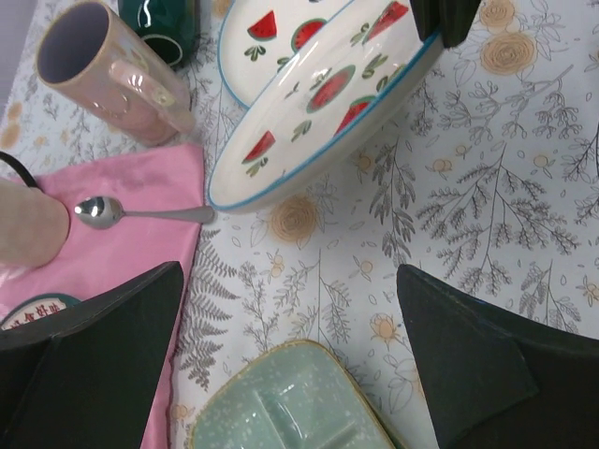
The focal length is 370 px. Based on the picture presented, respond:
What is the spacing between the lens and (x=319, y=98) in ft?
0.77

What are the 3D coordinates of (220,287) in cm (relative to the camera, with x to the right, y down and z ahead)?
(-6.4, 5.4, 33.0)

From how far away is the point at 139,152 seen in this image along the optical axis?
1.211ft

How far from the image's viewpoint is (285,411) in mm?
261

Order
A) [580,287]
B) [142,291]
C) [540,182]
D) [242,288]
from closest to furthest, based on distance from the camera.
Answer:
[142,291] < [580,287] < [540,182] < [242,288]

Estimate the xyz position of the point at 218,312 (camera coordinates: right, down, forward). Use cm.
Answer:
(-6.5, 7.5, 32.5)

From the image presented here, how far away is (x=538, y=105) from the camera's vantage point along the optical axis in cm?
27.5

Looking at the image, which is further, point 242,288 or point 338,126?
point 242,288

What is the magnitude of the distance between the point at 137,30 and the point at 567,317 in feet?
1.43

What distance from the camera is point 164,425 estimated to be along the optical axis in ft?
0.99

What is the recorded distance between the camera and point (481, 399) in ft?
0.28

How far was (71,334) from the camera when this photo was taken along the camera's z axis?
0.08 meters

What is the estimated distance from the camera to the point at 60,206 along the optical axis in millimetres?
409

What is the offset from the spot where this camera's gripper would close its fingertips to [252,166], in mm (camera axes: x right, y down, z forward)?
(-25, -59, 92)

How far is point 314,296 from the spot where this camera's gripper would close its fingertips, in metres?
0.15

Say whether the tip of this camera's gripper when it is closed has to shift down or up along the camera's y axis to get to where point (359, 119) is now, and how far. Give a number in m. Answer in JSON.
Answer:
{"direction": "up", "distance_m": 0.061}

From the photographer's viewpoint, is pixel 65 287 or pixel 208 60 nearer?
pixel 65 287

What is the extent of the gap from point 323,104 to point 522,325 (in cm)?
17.6

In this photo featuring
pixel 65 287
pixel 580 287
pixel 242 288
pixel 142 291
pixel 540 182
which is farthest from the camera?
pixel 65 287

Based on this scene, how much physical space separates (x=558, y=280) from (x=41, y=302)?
0.46 metres

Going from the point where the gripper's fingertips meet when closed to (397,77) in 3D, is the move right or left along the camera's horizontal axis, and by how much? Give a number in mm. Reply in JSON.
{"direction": "right", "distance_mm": 42}

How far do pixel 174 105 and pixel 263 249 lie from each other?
0.15 m

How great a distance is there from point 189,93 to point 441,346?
383 millimetres

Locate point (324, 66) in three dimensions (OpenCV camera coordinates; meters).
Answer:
(0.023, -0.113, 0.258)

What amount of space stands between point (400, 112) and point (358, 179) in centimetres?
6.8

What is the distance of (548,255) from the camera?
24.8cm
